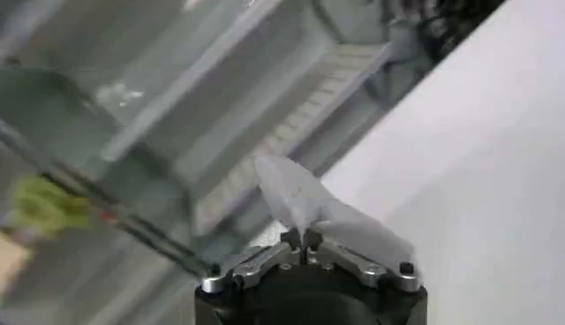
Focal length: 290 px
The surface at (309,86) is at a depth of one hundred sixteen centimetres.
Of the surface at (106,28) and the surface at (463,58), the one sitting further away is the surface at (106,28).
The range from the camera to the surface at (24,311) is one hundred twenty-nine centimetres.
In this image, the depth of the surface at (375,55) is roughly ninety-eight centimetres.
From where the picture was taken, the surface at (250,81) is about one hundred twenty-three centimetres away.
The surface at (403,40) is at a depth of one hundred twenty-nine centimetres.
